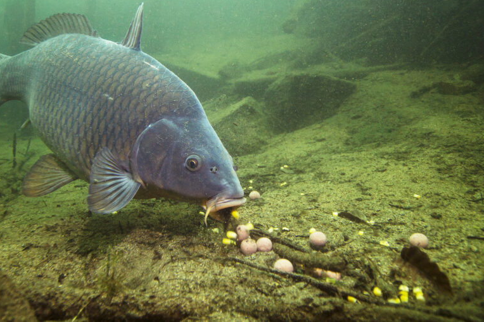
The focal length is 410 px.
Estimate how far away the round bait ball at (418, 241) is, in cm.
44.0
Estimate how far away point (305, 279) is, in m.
0.396
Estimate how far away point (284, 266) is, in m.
0.438
